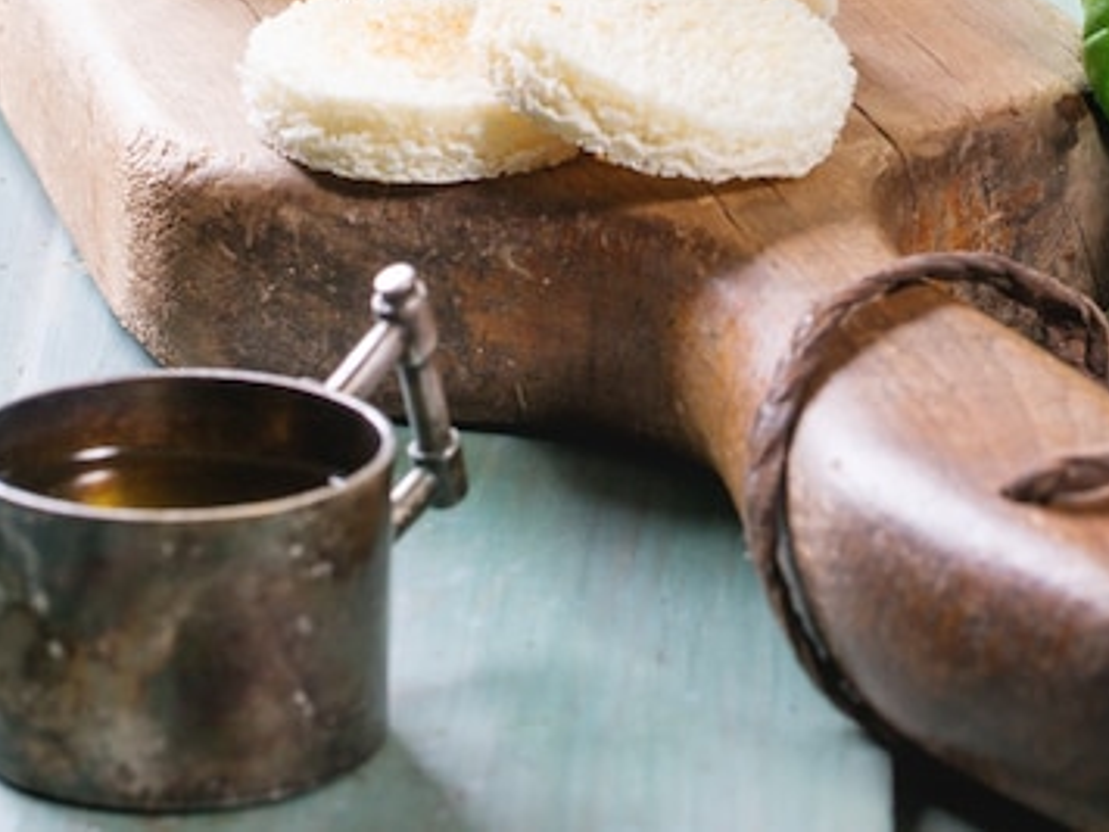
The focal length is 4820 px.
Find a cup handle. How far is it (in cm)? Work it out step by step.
Position in the image: (418, 391)
Opposite edges: (384, 269), (434, 506)
Span in the image = √((434 − 384)² + (506 − 269)²) = 242 px
True span ≈ 2.4 cm
Distance = focal length × true span / span in the image = 4820 × 2.4 / 242 = 47.8 cm
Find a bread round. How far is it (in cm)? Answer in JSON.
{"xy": [661, 57], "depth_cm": 52.6}
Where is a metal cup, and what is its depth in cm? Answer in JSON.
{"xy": [194, 571], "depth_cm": 45.8}
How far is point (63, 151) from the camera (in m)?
0.58
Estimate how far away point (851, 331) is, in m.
0.50
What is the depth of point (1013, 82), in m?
0.57
